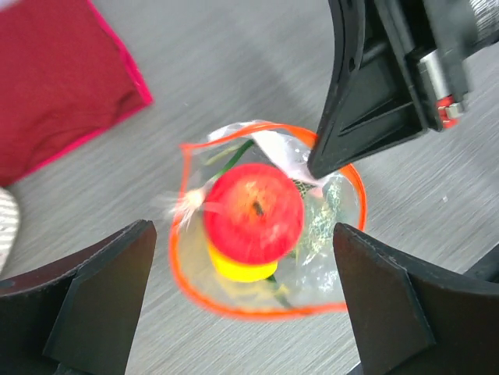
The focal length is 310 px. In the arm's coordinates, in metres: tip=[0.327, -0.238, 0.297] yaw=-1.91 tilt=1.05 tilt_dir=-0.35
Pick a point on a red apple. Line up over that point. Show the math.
Red apple: at (253, 213)
Where the gripper would land: (242, 232)
Offset right in the picture ~ 0.007 m
Offset up in the picture ~ 0.013 m
Picture right, in the arm's axes = (cos(yaw), sin(yaw)) = (cos(-1.91), sin(-1.91)) = (-0.333, -0.943)
Picture up, in the arm's axes = (-sin(yaw), cos(yaw)) = (0.943, -0.333)
Move = offset right * picture right + offset up * picture up = 0.007 * (-0.333, -0.943) + 0.013 * (0.943, -0.333) = (0.010, -0.011) m
New position = tip + move = (0.327, -0.238) + (0.010, -0.011) = (0.337, -0.249) m
Length of the move = sqrt(0.010**2 + (-0.011)**2) = 0.015 m
Lined up before the move (within 0.02 m)? 0.015 < 0.02, so yes
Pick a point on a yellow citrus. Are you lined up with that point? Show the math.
Yellow citrus: at (242, 270)
Where the gripper would land: (242, 232)
Offset right in the picture ~ 0.000 m
Offset up in the picture ~ -0.030 m
Picture right, in the arm's axes = (cos(yaw), sin(yaw)) = (cos(-1.91), sin(-1.91)) = (-0.333, -0.943)
Picture up, in the arm's axes = (-sin(yaw), cos(yaw)) = (0.943, -0.333)
Move = offset right * picture right + offset up * picture up = 0.000 * (-0.333, -0.943) + (-0.030) * (0.943, -0.333) = (-0.028, 0.010) m
New position = tip + move = (0.327, -0.238) + (-0.028, 0.010) = (0.299, -0.228) m
Length of the move = sqrt((-0.028)**2 + 0.010**2) = 0.030 m
Lined up (within 0.02 m)? 0.030 >= 0.02, so no
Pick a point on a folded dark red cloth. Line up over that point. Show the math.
Folded dark red cloth: at (63, 87)
Where the gripper would land: (242, 232)
Offset right in the picture ~ -0.245 m
Offset up in the picture ~ 0.203 m
Picture right, in the arm's axes = (cos(yaw), sin(yaw)) = (cos(-1.91), sin(-1.91)) = (-0.333, -0.943)
Picture up, in the arm's axes = (-sin(yaw), cos(yaw)) = (0.943, -0.333)
Move = offset right * picture right + offset up * picture up = -0.245 * (-0.333, -0.943) + 0.203 * (0.943, -0.333) = (0.273, 0.163) m
New position = tip + move = (0.327, -0.238) + (0.273, 0.163) = (0.600, -0.075) m
Length of the move = sqrt(0.273**2 + 0.163**2) = 0.318 m
Lined up before the move (within 0.02 m)? 0.318 >= 0.02, so no
